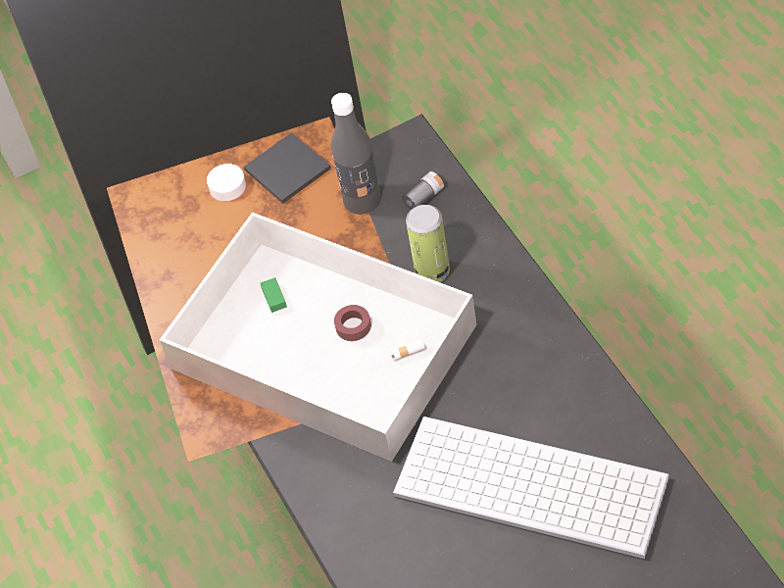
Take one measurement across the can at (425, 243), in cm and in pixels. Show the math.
True size ≈ 5.2 cm
Edge pixels: (410, 246), (445, 241)
Size in pixels = √((445 - 410)² + (246 - 241)²) = 35 px
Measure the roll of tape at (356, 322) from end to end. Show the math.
True size ≈ 5.4 cm
Edge pixels: (334, 322), (370, 322)
Size in pixels = 370 - 334 = 36 px
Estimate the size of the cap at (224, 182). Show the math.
True size ≈ 5.6 cm
Edge pixels: (209, 187), (243, 177)
Size in pixels = √((243 - 209)² + (187 - 177)²) = 35 px
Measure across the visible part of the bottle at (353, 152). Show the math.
True size ≈ 5.9 cm
Edge pixels: (333, 157), (371, 149)
Size in pixels = √((371 - 333)² + (157 - 149)²) = 39 px
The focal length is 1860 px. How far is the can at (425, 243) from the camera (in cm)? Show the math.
Distance from the camera = focal length · true size / size in pixels = 1860 · 5.2 / 35 = 276.3 cm
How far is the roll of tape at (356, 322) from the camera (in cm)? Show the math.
Distance from the camera = focal length · true size / size in pixels = 1860 · 5.4 / 36 = 279.0 cm
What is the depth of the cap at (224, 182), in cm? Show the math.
Distance from the camera = focal length · true size / size in pixels = 1860 · 5.6 / 35 = 297.6 cm
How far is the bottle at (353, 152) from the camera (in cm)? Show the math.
Distance from the camera = focal length · true size / size in pixels = 1860 · 5.9 / 39 = 281.4 cm
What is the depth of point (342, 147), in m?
2.79
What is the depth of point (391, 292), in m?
2.80
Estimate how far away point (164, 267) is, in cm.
289.4
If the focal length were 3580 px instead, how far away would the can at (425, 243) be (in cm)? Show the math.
Distance from the camera = focal length · true size / size in pixels = 3580 · 5.2 / 35 = 531.9 cm
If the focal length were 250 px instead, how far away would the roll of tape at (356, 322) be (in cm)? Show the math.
Distance from the camera = focal length · true size / size in pixels = 250 · 5.4 / 36 = 37.5 cm
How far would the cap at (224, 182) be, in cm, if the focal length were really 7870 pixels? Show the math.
Distance from the camera = focal length · true size / size in pixels = 7870 · 5.6 / 35 = 1259.2 cm
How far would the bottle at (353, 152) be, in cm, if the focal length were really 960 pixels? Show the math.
Distance from the camera = focal length · true size / size in pixels = 960 · 5.9 / 39 = 145.2 cm
